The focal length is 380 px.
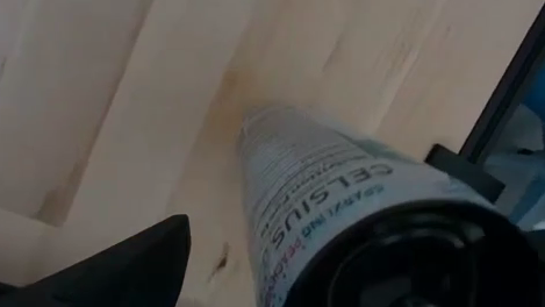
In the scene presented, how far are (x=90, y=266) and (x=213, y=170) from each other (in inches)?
5.94

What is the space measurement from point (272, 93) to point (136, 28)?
77 mm

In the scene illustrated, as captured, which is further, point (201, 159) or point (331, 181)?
point (201, 159)

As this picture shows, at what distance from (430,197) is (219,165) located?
16.5cm

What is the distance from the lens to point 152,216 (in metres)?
0.225

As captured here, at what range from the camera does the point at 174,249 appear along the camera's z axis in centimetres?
9.4

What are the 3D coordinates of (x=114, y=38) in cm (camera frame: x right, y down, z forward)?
(-8.0, -5.8, 19.9)

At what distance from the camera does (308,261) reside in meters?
0.070

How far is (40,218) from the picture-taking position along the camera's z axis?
217 mm

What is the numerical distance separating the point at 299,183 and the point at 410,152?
16.9cm

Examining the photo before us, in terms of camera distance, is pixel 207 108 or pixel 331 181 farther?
pixel 207 108

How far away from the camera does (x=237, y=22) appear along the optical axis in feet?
0.669

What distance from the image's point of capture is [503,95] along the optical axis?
23.3 cm

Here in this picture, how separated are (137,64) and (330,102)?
0.352 ft

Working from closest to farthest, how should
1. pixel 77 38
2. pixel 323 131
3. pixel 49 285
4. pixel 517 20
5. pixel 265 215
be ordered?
pixel 49 285, pixel 265 215, pixel 323 131, pixel 77 38, pixel 517 20

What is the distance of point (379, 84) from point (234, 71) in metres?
0.085

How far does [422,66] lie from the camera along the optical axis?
0.222m

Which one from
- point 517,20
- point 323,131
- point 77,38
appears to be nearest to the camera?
point 323,131

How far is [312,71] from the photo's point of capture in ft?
0.706

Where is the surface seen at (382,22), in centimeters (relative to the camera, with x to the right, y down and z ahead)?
(6.3, -7.4, 21.3)

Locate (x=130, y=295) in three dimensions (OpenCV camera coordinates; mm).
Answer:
(-28, 28, 75)

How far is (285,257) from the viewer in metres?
0.075

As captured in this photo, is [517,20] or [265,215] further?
[517,20]
